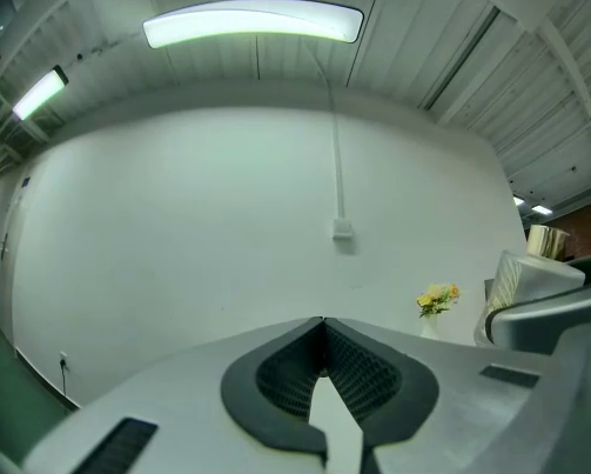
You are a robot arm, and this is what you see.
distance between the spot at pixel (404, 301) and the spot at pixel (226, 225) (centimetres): 92
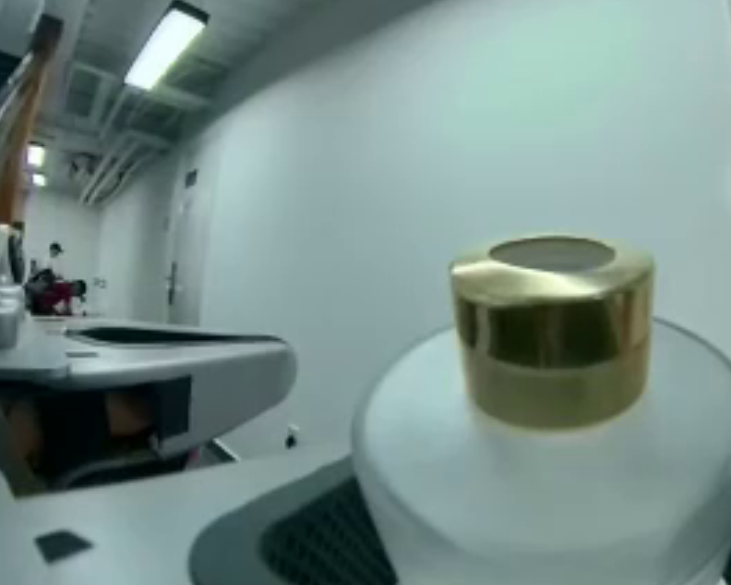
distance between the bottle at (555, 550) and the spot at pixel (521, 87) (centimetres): 125
